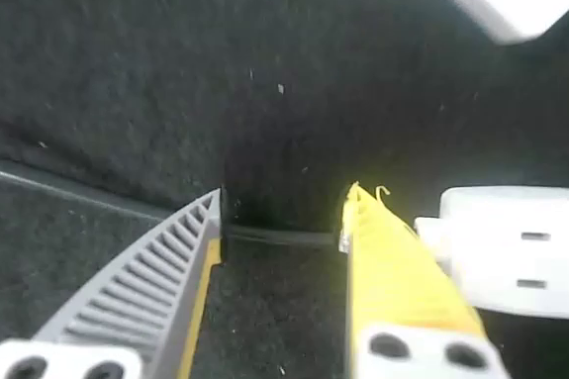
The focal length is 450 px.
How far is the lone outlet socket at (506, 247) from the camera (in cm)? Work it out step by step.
Real size ≈ 3.2 cm
Opposite edges: (506, 186), (506, 312)
Size in pixels = 312 - 186 = 126 px
Depth = focal length × real size / size in pixels = 450 × 3.2 / 126 = 11.4 cm
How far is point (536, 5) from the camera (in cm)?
10.3
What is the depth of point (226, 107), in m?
0.124
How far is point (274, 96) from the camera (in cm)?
12.4
